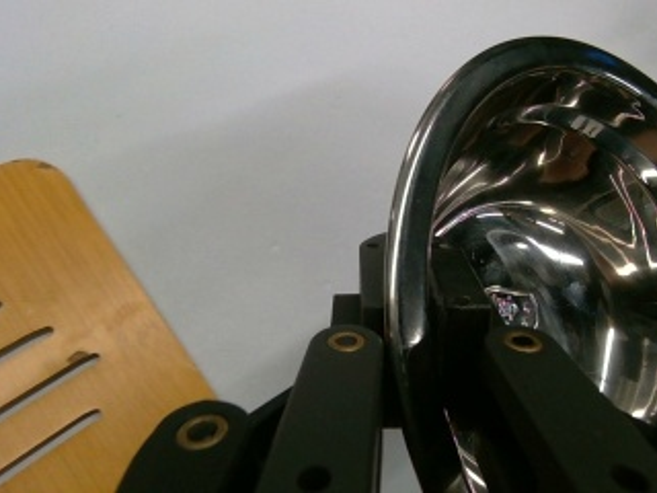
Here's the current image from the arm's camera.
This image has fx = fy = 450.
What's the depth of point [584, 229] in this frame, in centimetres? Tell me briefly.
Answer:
Point [584, 229] is at a depth of 16.4 centimetres.
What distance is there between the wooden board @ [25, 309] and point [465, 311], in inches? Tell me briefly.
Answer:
The real-world distance between the wooden board @ [25, 309] and point [465, 311] is approximately 5.4 inches.
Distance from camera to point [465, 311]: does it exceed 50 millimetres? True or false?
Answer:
True.
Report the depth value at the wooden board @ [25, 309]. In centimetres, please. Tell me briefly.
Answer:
The wooden board @ [25, 309] is at a depth of 14.6 centimetres.
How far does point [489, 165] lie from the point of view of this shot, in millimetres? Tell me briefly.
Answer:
The camera sees point [489, 165] at a depth of 152 millimetres.
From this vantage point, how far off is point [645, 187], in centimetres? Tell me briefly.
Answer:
The z-distance from the camera to point [645, 187] is 15.6 centimetres.
